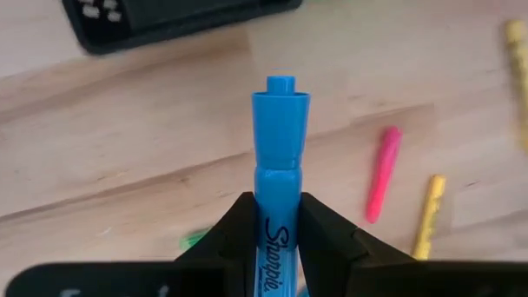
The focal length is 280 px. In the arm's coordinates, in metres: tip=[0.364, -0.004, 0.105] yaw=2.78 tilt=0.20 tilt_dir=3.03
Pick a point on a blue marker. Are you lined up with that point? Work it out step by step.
Blue marker: at (275, 174)
Where the gripper would land: (237, 140)
Offset right in the image: about -0.005 m, ignoring height (the point only appears right of the landing spot because of the viewpoint)
Offset up in the image: about 0.019 m, ignoring height (the point only appears below the landing spot because of the viewpoint)
Image right, in the arm's axes = (cos(yaw), sin(yaw)) = (cos(2.78), sin(2.78)) = (-0.935, 0.354)
Image up, in the arm's axes = (-sin(yaw), cos(yaw)) = (-0.354, -0.935)
Move = offset right * image right + offset up * image up = -0.005 * (-0.935, 0.354) + 0.019 * (-0.354, -0.935) = (-0.002, -0.020) m
Target = tip + move = (0.364, -0.004) + (-0.002, -0.020) = (0.362, -0.024) m
Distance to move = sqrt((-0.002)^2 + (-0.020)^2) = 0.02010 m
Lined up (within 0.02 m)? 0.02010 >= 0.02, so no
